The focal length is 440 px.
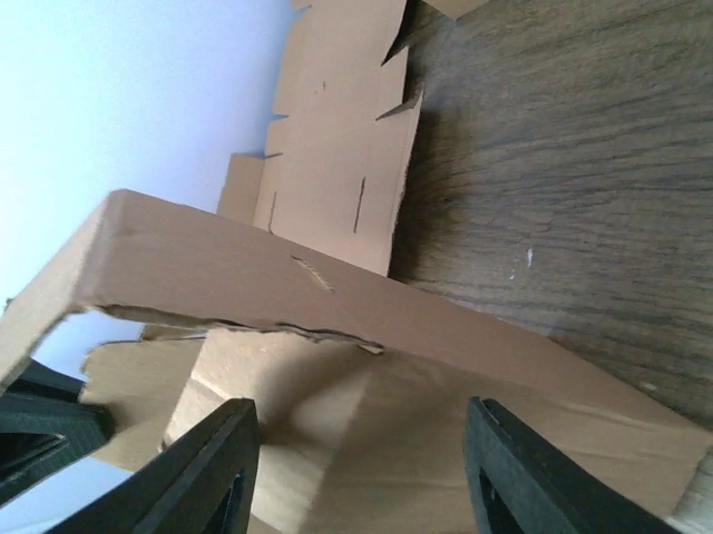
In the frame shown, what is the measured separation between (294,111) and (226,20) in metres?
0.211

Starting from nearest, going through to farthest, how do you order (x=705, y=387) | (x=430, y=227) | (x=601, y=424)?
(x=601, y=424)
(x=705, y=387)
(x=430, y=227)

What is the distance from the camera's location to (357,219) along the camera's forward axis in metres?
0.459

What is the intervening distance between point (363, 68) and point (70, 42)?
43.0 cm

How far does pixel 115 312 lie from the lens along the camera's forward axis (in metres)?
0.070

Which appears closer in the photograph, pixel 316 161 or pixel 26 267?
pixel 316 161

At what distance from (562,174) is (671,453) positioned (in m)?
0.161

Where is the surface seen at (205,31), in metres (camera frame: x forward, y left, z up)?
(0.688, 0.238, 0.376)

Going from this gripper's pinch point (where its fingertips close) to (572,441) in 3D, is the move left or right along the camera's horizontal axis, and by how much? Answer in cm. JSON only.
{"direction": "right", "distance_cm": 6.8}

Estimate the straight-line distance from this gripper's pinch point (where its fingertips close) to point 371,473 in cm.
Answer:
1.5

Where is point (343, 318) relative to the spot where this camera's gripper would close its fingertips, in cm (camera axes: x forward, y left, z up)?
(1.1, 0.4, 2.2)

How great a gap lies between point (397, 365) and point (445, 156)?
293 millimetres

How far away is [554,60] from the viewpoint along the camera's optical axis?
283 mm

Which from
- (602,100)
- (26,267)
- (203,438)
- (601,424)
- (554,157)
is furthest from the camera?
(26,267)

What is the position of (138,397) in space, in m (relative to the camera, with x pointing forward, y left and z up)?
(0.177, 0.088, -0.054)

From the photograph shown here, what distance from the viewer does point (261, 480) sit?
0.327 feet

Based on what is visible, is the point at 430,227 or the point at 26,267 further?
the point at 26,267

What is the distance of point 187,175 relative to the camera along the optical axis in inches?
27.60

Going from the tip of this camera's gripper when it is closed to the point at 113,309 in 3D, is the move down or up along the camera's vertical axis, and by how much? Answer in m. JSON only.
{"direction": "up", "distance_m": 0.028}

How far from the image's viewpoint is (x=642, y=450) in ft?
0.531

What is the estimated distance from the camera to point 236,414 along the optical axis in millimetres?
85

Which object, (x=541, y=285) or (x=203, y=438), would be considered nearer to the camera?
(x=203, y=438)

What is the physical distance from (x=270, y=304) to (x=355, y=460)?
4.1cm

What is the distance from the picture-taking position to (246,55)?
72.5 centimetres

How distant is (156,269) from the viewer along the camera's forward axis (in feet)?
0.290

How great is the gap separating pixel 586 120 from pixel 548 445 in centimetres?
24.4

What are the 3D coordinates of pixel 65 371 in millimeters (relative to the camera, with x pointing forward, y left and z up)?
(637, 428, -154)
